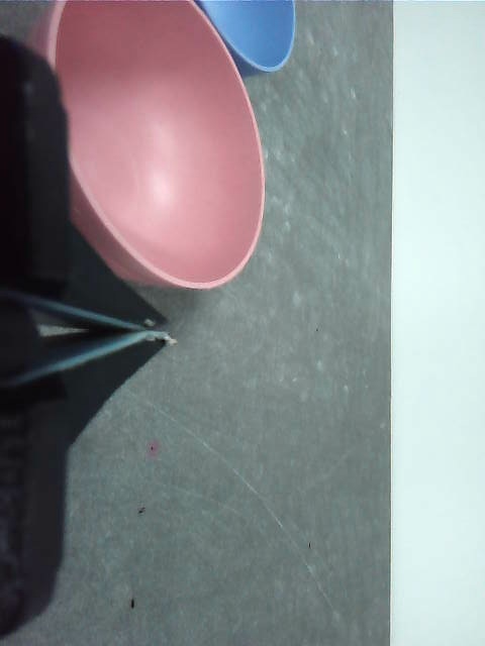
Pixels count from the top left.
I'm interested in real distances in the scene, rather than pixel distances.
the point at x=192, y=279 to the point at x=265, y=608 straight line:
31.4 centimetres
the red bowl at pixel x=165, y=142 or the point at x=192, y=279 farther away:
the red bowl at pixel x=165, y=142
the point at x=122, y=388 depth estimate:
27.9 centimetres
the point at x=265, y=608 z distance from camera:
39.5 centimetres
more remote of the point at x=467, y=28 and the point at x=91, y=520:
the point at x=467, y=28
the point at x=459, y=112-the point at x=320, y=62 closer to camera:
the point at x=320, y=62
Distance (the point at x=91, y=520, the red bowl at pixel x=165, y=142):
22.6 centimetres
